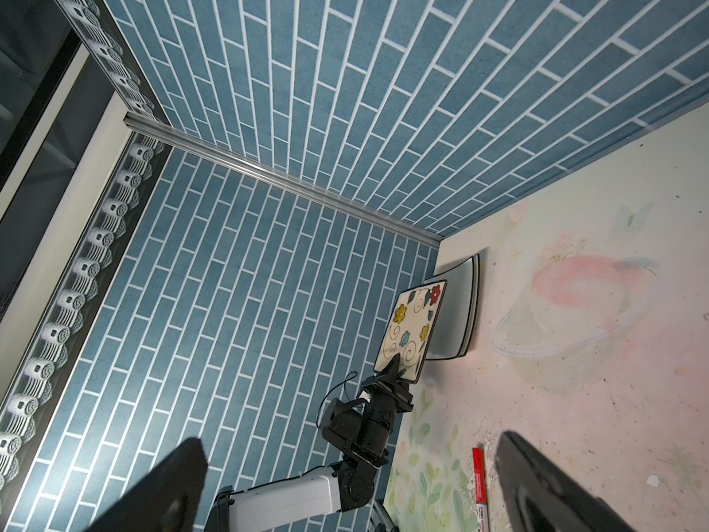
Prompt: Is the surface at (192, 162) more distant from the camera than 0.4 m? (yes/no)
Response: Yes.

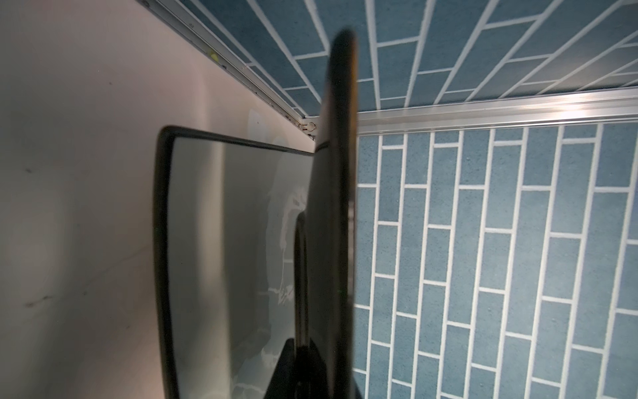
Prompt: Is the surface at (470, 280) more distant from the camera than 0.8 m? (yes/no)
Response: No.

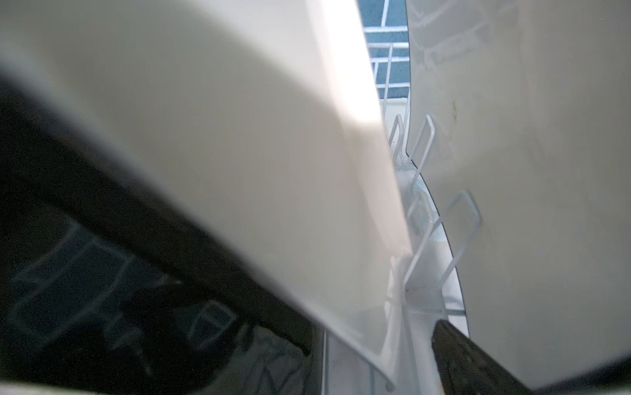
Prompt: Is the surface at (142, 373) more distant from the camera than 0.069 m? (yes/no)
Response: Yes.

